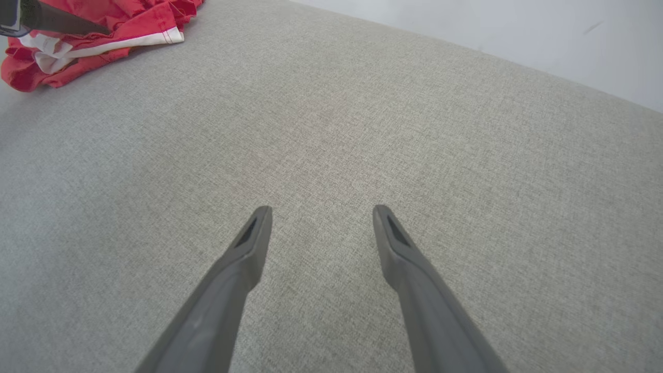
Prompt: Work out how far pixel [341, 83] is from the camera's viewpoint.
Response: Approximately 0.214 m

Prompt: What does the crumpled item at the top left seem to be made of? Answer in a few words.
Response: Fabric.

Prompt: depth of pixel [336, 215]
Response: Approximately 0.148 m

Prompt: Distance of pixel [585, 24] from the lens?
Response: Approximately 0.294 m

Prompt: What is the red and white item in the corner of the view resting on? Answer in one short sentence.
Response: The red and white item is resting on a grey surface.

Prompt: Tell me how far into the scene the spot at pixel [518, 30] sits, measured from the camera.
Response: Approximately 0.342 m

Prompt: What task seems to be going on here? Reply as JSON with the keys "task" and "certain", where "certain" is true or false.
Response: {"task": "handling or folding cloth", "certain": false}

